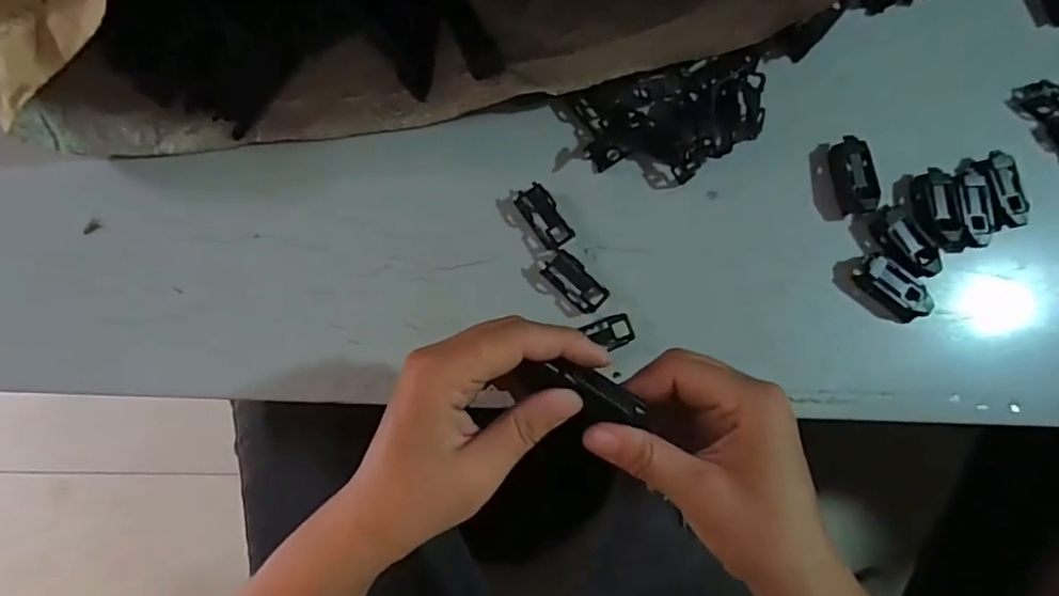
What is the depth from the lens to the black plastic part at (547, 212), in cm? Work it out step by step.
Edges: (519, 191), (558, 249)
Physical span across the view ≈ 4.2 cm
Span in the image = sqrt((558 - 519)^2 + (249 - 191)^2) = 70 px
Focal length ≈ 600 px
Depth = focal length * physical span / span in the image = 600 * 4.2 / 70 = 36.0 cm
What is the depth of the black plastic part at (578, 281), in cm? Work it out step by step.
Edges: (551, 258), (599, 307)
Physical span across the view ≈ 4.0 cm
Span in the image = sqrt((599 - 551)^2 + (307 - 258)^2) = 69 px
Depth = focal length * physical span / span in the image = 600 * 4.0 / 69 = 34.8 cm
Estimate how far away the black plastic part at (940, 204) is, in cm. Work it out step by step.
Edges: (931, 167), (949, 252)
Physical span across the view ≈ 5.4 cm
Span in the image = sqrt((949 - 931)^2 + (252 - 167)^2) = 87 px
Depth = focal length * physical span / span in the image = 600 * 5.4 / 87 = 37.2 cm
